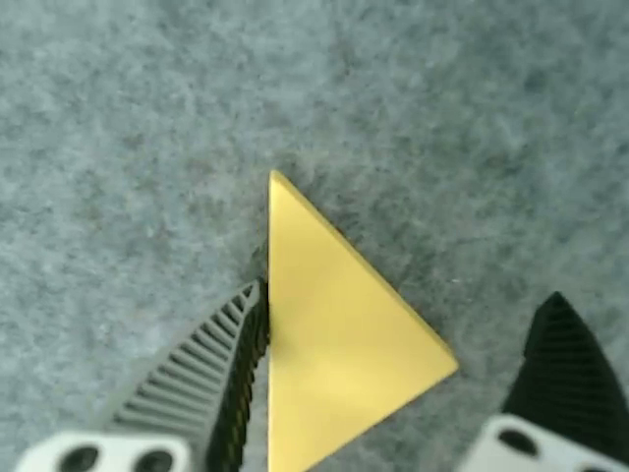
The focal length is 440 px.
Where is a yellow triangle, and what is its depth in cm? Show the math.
Position in the image: (355, 354)
Edge pixels: (270, 321), (423, 322)
Size in the image = sqrt((423 - 270)^2 + (322 - 321)^2) = 153 px
Actual size ≈ 3.8 cm
Depth = focal length * actual size / size in the image = 440 * 3.8 / 153 = 10.9 cm
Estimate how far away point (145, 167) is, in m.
0.10
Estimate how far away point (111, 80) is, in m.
0.09
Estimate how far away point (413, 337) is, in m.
0.11
